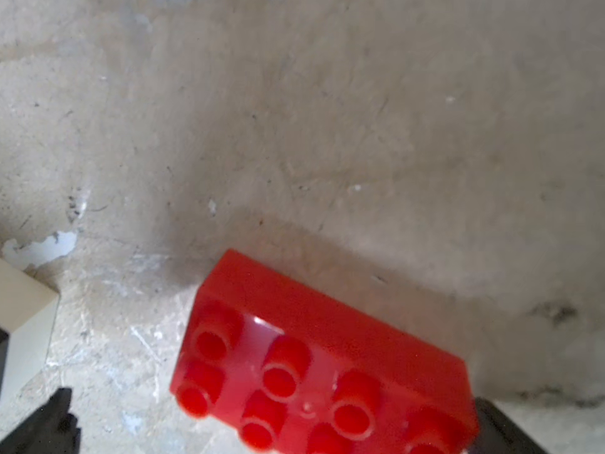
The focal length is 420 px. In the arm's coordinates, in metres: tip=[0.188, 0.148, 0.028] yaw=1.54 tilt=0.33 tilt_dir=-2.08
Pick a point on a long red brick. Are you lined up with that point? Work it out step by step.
Long red brick: pixel (320, 387)
Going straight down, the gripper lands at: (265, 423)
Error right in the picture ≈ 0.012 m
Error up in the picture ≈ 0.010 m
Picture right, in the arm's axes = (cos(yaw), sin(yaw)) = (cos(1.54), sin(1.54)) = (0.031, 1.000)
Picture up, in the arm's axes = (-sin(yaw), cos(yaw)) = (-1.000, 0.031)
Move = error right * picture right + error up * picture up = 0.012 * (0.031, 1.000) + 0.010 * (-1.000, 0.031) = (-0.010, 0.012) m
Target = tip + move = (0.188, 0.148) + (-0.010, 0.012) = (0.178, 0.160) m
Distance to move = sqrt((-0.010)^2 + 0.012^2) = 0.016 m
Lined up (within 0.02 m)? 0.016 < 0.02, so yes
